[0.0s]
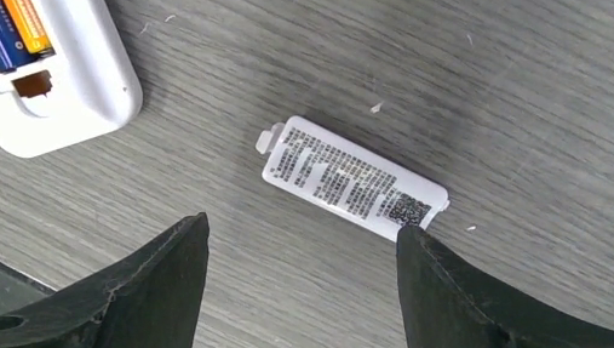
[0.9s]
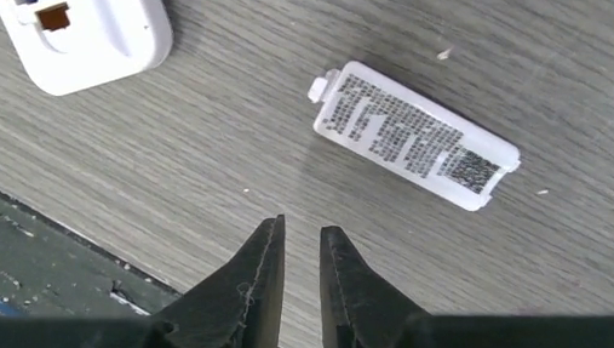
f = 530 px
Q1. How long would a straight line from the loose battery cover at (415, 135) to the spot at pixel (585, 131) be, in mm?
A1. Roughly 45 mm.

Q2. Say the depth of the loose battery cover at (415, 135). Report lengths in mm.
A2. 149 mm.

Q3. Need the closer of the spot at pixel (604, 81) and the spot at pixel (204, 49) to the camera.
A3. The spot at pixel (604, 81) sits closer.

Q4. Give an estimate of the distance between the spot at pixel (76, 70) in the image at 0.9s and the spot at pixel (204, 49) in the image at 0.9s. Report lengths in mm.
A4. approx 38 mm

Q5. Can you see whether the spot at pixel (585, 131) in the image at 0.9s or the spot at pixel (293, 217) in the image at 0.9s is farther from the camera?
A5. The more distant is the spot at pixel (293, 217) in the image at 0.9s.

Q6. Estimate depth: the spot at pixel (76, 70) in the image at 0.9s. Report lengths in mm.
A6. Close to 154 mm.

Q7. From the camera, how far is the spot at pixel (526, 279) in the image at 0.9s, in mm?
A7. Estimated at 164 mm.

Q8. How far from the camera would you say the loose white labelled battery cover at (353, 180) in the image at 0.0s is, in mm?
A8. Roughly 166 mm.

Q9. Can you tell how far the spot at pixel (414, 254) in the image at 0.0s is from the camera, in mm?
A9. I'd say 123 mm.

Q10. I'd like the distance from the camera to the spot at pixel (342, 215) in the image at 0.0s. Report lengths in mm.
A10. Looks like 170 mm.

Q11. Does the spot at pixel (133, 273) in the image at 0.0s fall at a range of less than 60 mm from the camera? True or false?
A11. false

